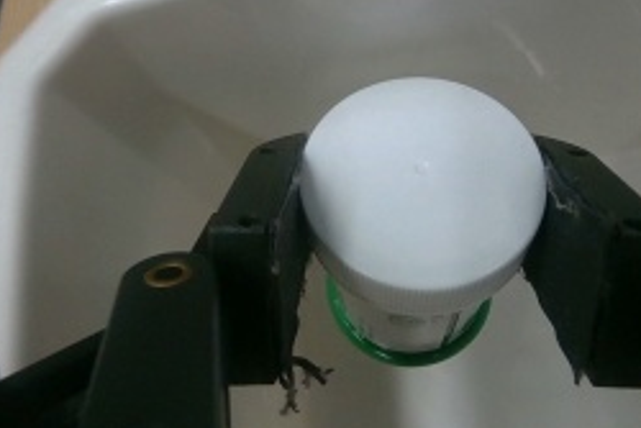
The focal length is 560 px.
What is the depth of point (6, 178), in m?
0.073
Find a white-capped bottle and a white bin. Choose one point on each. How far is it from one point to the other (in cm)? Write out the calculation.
White-capped bottle: pixel (414, 193), depth ≈ 8.0 cm
White bin: pixel (49, 52), depth ≈ 7.8 cm
Offset across the image ≈ 5.5 cm
Depth offset = 8.0 − 7.8 = 0.2 cm
Distance = √(offset across the image² + depth offset²) = √(5.5² + 0.2²) = 5.5 cm
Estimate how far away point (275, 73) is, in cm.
9.7
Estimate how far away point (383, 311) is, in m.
0.088
